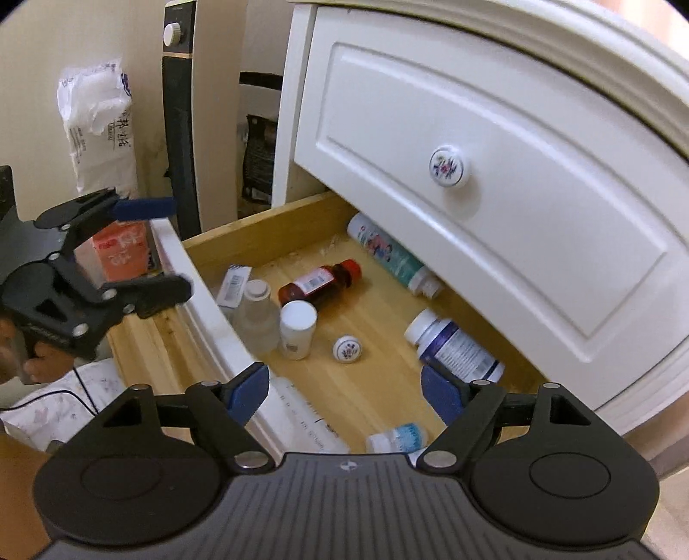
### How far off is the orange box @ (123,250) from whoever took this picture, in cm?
It's 53.2 cm away.

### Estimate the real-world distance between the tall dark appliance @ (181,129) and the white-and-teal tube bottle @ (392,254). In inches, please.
approx 15.0 in

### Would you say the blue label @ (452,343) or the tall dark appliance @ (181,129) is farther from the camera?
The tall dark appliance is further away.

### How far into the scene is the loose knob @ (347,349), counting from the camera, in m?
I'd say 0.327 m.

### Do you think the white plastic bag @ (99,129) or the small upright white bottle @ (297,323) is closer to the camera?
The small upright white bottle is nearer the lens.

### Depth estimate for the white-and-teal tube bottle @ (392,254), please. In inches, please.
I'd say 16.1 in.

